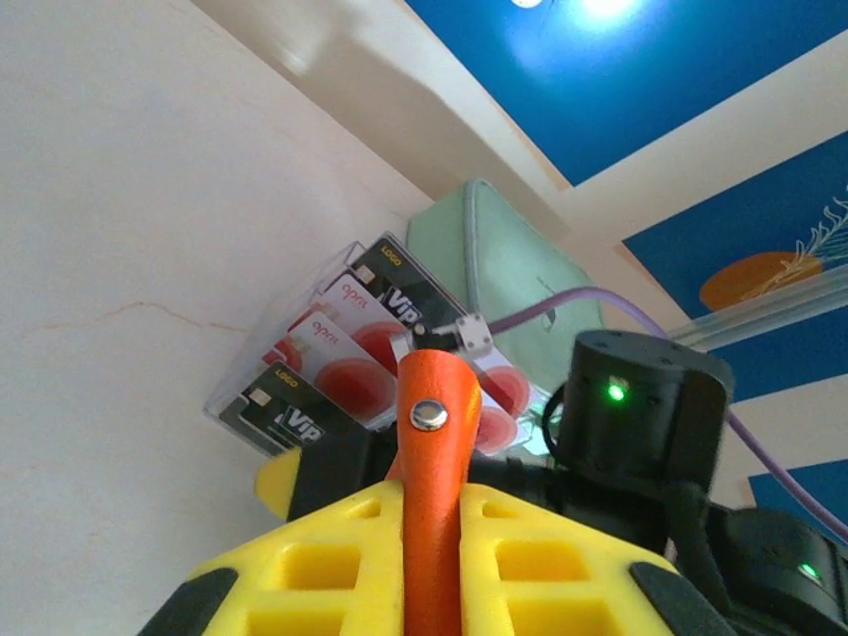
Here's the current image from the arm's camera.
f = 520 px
Query: Estimate the actual length of the cards.
Result: It comes to about 8.1 centimetres.
Query: Which has the lower depth value, the holder or the cards?
Result: The holder sits closer.
